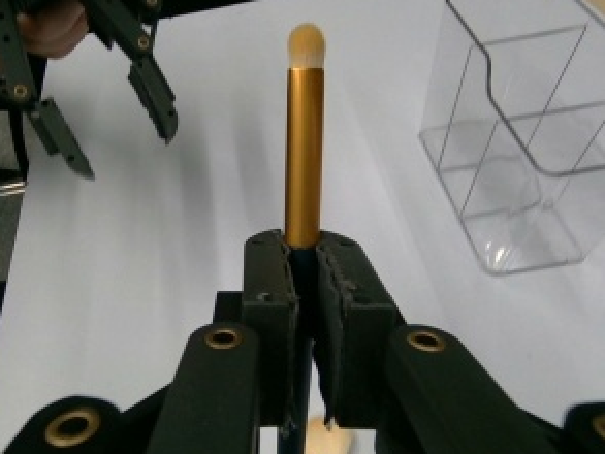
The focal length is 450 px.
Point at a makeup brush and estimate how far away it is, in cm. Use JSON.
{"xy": [329, 442], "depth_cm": 21.1}
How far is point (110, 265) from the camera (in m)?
0.300
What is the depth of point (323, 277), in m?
0.079
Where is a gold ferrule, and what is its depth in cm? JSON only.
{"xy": [304, 77], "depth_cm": 8.1}
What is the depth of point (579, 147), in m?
0.237
